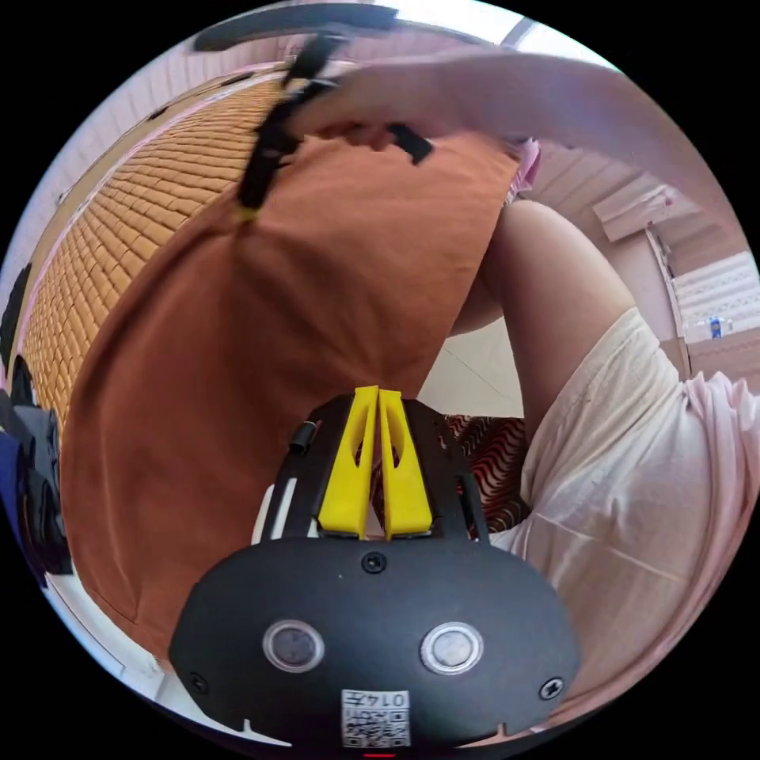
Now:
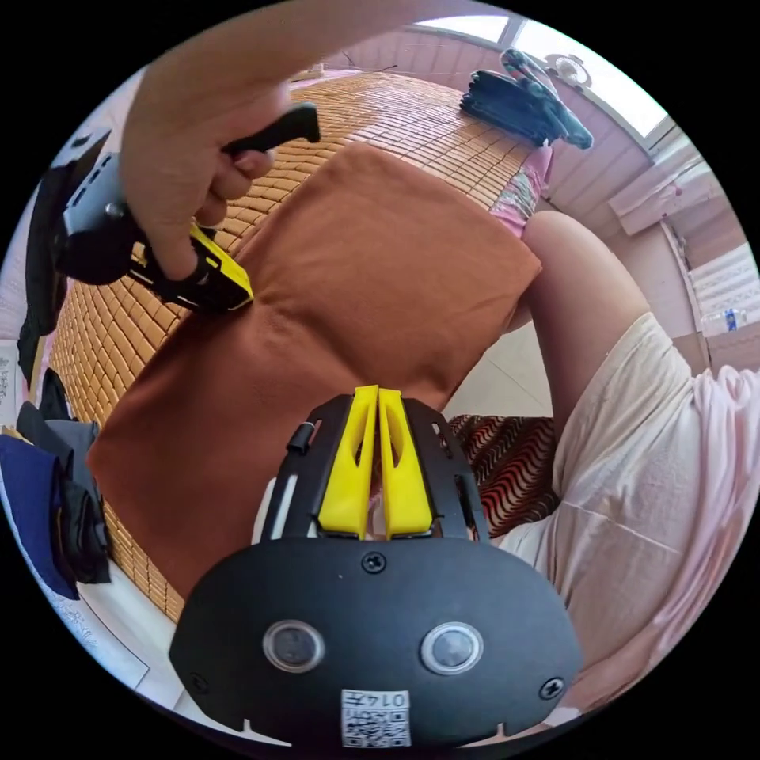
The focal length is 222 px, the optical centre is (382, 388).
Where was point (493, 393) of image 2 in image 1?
[462, 391]
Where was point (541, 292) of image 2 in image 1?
[515, 282]
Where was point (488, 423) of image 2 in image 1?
[454, 422]
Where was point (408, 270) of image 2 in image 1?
[357, 240]
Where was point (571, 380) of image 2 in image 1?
[545, 377]
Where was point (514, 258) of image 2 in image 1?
[484, 238]
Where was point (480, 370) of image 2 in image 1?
[449, 367]
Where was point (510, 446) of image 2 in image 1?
[475, 448]
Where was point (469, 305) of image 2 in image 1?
[426, 283]
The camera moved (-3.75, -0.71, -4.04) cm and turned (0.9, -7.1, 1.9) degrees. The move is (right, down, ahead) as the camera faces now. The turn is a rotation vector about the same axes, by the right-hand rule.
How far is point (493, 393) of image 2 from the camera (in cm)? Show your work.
In image 1: (462, 391)
Lens distortion: too large to triangulate
Depth ≈ 105.6 cm
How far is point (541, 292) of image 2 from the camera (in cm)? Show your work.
In image 1: (515, 282)
Lens distortion: too large to triangulate
Depth ≈ 33.8 cm
